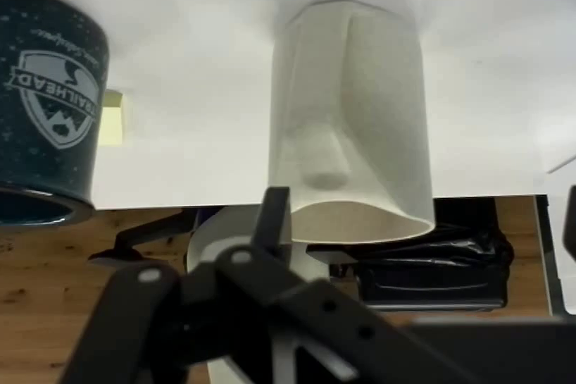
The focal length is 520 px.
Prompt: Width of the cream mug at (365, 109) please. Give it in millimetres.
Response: 72 mm

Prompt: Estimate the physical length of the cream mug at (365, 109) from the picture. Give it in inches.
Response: 5.0 in

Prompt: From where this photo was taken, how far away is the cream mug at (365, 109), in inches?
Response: 8.1 in

